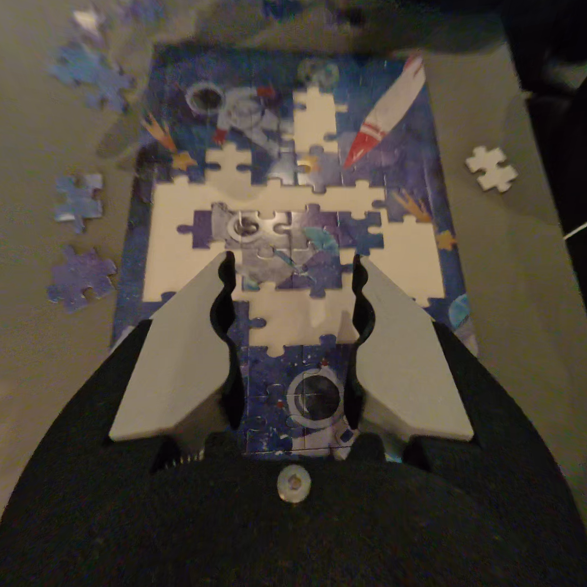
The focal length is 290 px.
* **the spot at pixel x=530, y=224 distance from viewpoint (inches):** 8.0
* **the spot at pixel x=165, y=170 distance from viewpoint (inches):** 7.7
* **distance between the spot at pixel x=267, y=172 and the spot at pixel x=161, y=144 (inches):** 3.0
